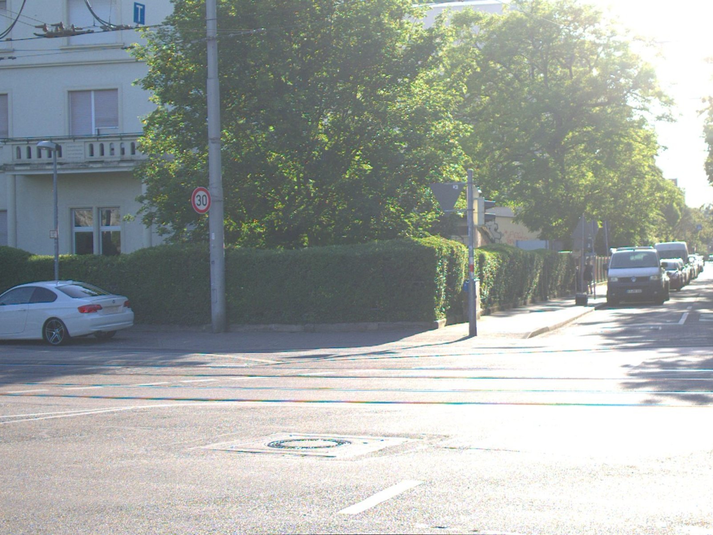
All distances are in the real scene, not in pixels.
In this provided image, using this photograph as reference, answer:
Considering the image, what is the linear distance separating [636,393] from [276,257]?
1786cm

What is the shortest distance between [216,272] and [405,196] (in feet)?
21.4

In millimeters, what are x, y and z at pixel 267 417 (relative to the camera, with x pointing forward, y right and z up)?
(14718, -859, -1432)

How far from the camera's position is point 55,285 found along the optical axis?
111 ft

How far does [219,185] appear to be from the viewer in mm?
39367

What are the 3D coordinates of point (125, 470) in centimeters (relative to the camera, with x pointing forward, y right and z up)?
(1059, -160, -139)

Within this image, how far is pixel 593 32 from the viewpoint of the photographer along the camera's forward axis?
7303cm

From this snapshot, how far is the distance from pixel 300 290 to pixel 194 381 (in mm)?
13895

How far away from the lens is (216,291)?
3515cm

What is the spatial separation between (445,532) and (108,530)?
1.80 m

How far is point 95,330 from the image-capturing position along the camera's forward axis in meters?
33.1

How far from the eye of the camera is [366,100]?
132 feet

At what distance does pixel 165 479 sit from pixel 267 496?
1024mm

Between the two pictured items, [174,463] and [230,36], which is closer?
[174,463]

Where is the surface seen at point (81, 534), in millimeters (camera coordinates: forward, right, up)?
(8093, -1454, -1400)

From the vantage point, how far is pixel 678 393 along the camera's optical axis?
17096 mm

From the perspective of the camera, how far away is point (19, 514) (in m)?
8.81

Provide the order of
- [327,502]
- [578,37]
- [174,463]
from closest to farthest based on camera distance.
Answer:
[327,502] < [174,463] < [578,37]

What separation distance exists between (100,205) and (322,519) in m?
49.5

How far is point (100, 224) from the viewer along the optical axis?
5721cm

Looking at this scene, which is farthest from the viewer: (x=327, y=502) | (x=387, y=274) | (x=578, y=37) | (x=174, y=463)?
(x=578, y=37)

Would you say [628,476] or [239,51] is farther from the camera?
[239,51]

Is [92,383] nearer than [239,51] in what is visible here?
Yes
